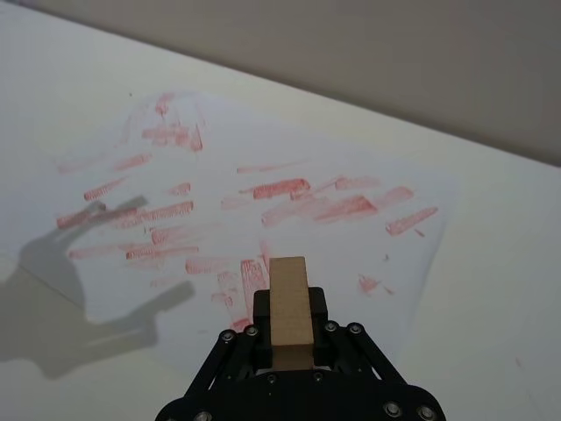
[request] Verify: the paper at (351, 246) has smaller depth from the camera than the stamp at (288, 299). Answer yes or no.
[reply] no
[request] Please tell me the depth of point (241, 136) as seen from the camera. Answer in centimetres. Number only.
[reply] 28.7
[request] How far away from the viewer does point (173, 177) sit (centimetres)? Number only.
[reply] 26.7
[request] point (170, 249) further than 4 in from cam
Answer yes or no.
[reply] yes
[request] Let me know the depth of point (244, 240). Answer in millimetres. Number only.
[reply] 229
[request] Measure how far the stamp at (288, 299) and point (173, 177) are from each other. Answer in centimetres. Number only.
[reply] 15.3
